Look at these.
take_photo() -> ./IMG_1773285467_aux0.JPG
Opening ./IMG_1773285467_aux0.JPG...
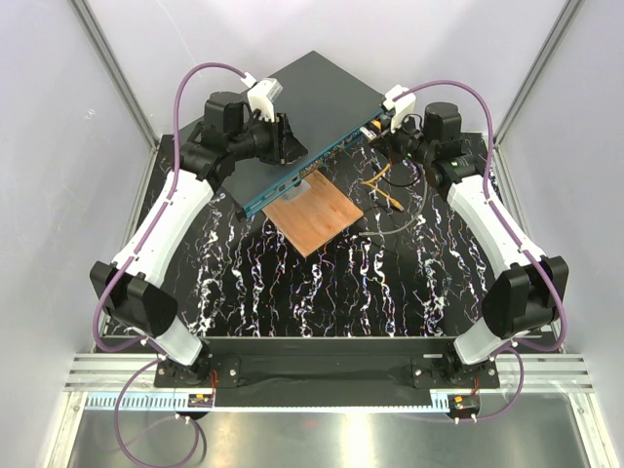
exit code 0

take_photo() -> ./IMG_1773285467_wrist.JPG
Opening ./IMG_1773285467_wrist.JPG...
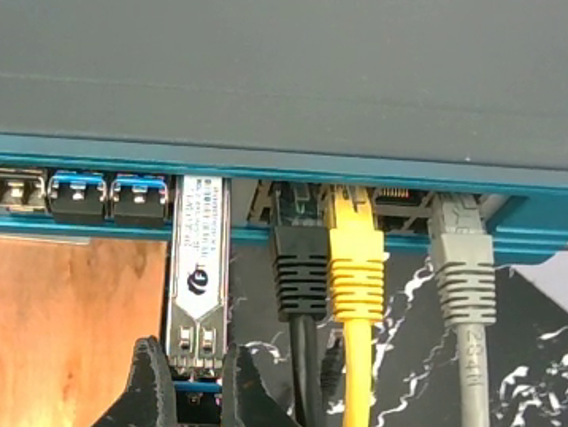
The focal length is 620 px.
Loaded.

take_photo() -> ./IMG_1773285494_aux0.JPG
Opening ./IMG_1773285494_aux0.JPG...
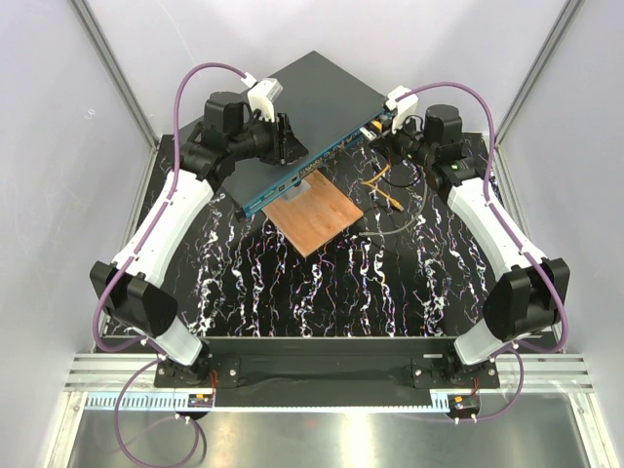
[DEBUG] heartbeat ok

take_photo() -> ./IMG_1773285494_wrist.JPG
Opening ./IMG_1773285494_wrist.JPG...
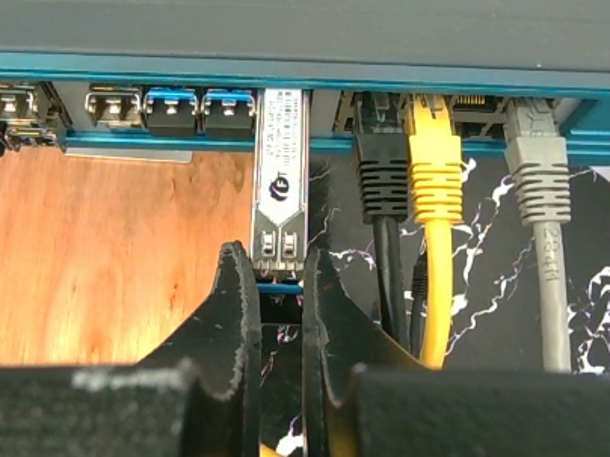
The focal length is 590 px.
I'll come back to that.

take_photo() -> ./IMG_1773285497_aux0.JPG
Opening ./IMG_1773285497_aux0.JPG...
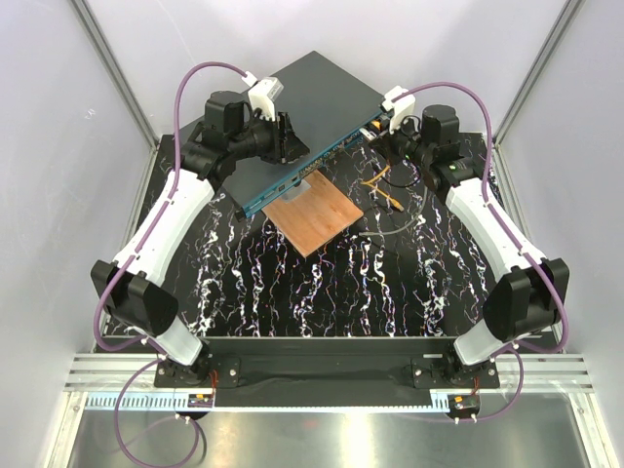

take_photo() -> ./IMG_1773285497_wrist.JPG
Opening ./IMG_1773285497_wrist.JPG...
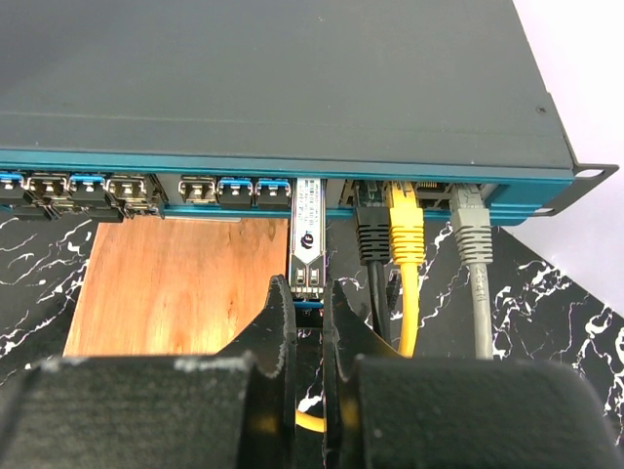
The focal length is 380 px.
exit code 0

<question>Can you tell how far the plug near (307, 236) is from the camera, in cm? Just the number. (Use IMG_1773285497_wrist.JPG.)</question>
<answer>14.3</answer>
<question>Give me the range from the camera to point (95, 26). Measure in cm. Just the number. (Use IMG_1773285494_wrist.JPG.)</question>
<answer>14.2</answer>
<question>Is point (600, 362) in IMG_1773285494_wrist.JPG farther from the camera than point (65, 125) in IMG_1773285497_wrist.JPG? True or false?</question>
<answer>true</answer>
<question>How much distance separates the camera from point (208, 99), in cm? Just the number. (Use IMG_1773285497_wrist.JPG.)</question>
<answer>15.1</answer>
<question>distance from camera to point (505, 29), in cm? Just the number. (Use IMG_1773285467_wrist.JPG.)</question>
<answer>18.3</answer>
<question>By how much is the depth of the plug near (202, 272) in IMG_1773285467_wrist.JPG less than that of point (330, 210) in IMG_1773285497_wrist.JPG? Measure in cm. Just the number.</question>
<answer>3.6</answer>
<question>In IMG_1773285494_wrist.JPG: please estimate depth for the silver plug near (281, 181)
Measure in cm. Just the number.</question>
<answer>14.3</answer>
